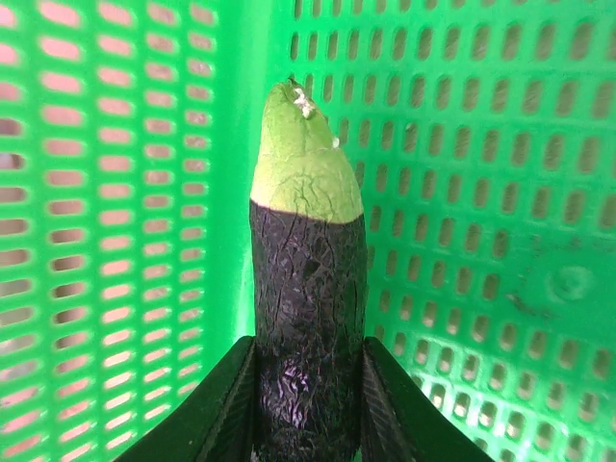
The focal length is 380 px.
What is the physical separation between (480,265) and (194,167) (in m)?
0.09

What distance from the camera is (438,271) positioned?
102 millimetres

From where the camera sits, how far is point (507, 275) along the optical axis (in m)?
0.09

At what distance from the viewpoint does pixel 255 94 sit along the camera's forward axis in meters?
0.12

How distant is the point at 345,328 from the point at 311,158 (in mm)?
36

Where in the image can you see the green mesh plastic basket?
(481, 144)

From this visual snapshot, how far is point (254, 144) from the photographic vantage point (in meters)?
0.12

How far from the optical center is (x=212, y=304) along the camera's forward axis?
135mm

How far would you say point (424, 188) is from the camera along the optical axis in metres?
0.10

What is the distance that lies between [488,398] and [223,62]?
12.3 cm

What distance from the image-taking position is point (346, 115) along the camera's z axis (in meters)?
0.11

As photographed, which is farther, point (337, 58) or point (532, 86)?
point (337, 58)

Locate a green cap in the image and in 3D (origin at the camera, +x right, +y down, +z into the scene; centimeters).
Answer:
(304, 175), at (0.0, -1.1, 7.6)

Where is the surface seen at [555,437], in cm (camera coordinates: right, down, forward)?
(6.4, 5.3, 9.6)

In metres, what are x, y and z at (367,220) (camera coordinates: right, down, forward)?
(0.018, -0.002, 0.110)

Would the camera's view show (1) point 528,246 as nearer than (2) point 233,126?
Yes

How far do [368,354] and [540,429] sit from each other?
0.180 feet

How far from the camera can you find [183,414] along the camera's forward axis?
0.06 metres

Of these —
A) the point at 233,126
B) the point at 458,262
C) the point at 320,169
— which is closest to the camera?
the point at 320,169
